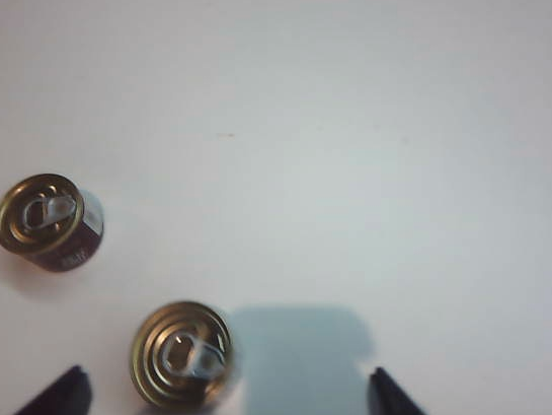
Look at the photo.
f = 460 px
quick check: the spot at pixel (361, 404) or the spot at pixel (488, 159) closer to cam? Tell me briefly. The spot at pixel (361, 404) sits closer.
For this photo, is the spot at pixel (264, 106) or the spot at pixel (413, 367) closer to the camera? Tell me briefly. The spot at pixel (413, 367) is closest.
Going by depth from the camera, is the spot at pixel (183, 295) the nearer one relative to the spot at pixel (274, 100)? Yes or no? Yes.
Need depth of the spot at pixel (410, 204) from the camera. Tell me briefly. 30.6 centimeters or so.
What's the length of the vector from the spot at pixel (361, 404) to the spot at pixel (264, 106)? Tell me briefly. Close to 21.6 centimeters.
